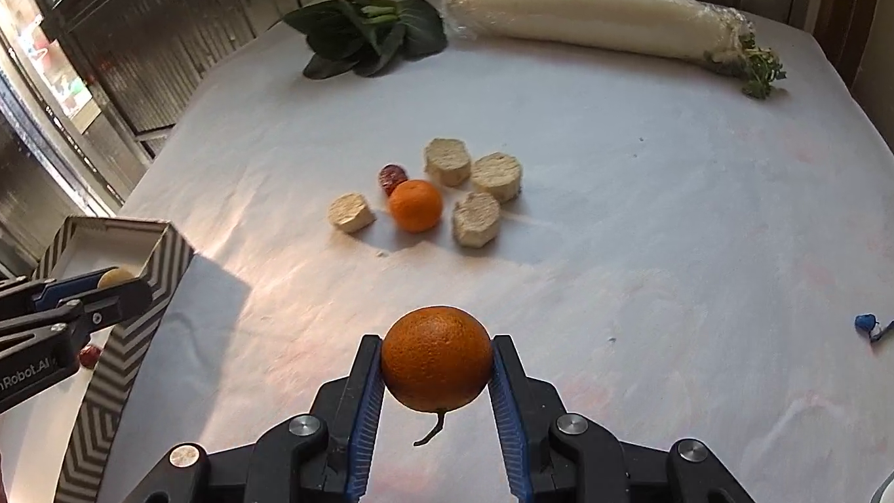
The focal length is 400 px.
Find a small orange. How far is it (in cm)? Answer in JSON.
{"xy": [416, 202], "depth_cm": 23.5}
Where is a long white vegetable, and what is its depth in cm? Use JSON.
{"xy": [590, 12], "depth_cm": 30.5}
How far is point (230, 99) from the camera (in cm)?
43.1
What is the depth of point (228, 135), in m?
0.377
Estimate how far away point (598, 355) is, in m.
0.183
